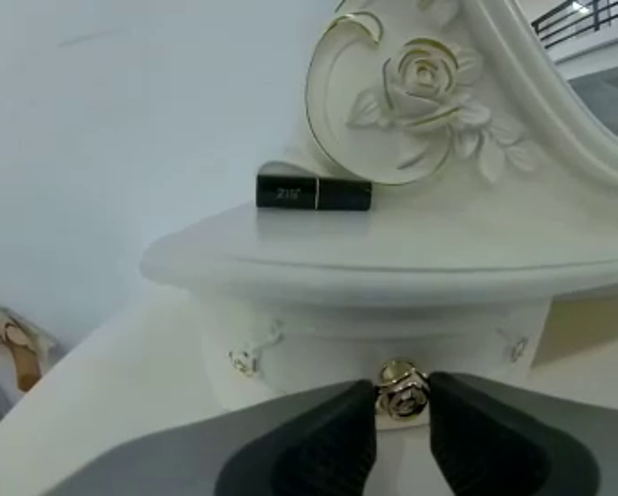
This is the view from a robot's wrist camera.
What's the distance from my viewpoint to the point at <572, 233>?
approximately 7.3 inches
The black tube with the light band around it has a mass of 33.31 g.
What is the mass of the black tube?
33.31 g
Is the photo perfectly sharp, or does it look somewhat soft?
The photo looks somewhat soft, with fine details slightly blurred.
ok so the shelf at <420, 264> and the point at <372, 96>, which one is further away from the camera in this shot
the point at <372, 96>
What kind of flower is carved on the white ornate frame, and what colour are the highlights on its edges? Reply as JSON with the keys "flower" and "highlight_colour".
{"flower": "rose", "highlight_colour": "gold"}
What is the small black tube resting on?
The white ledge
